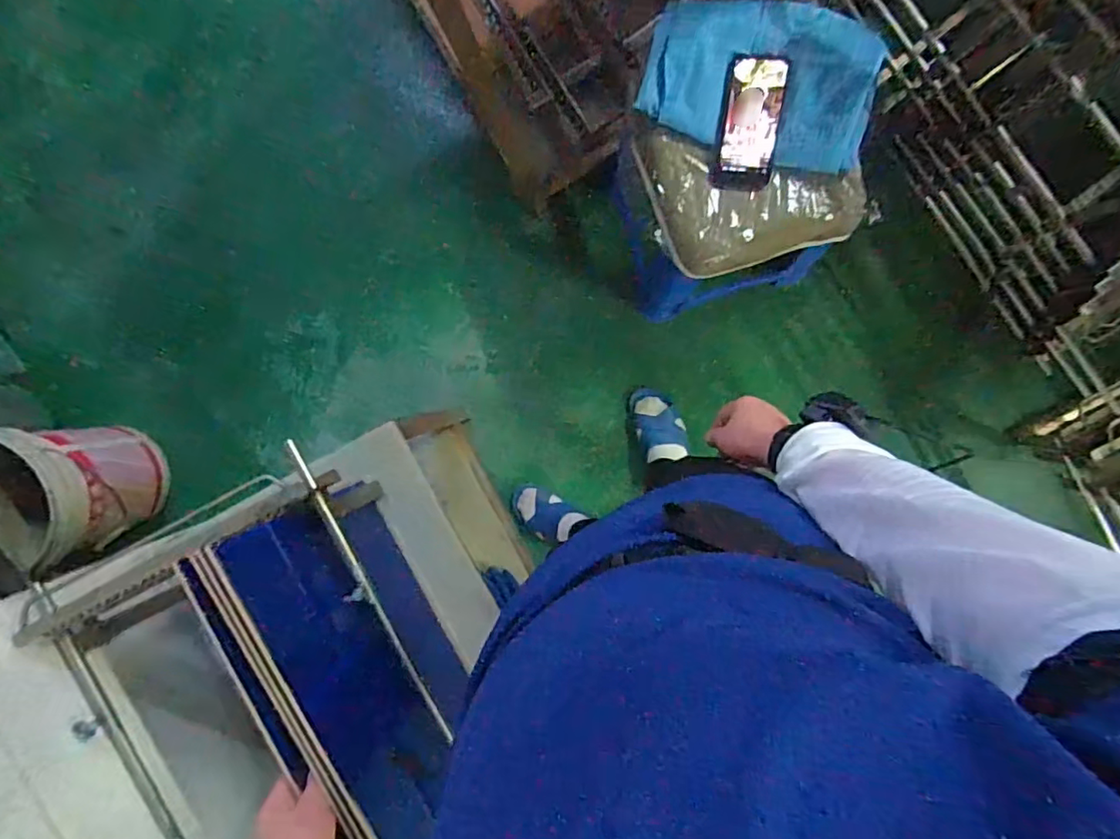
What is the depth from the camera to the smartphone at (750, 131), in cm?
83.1
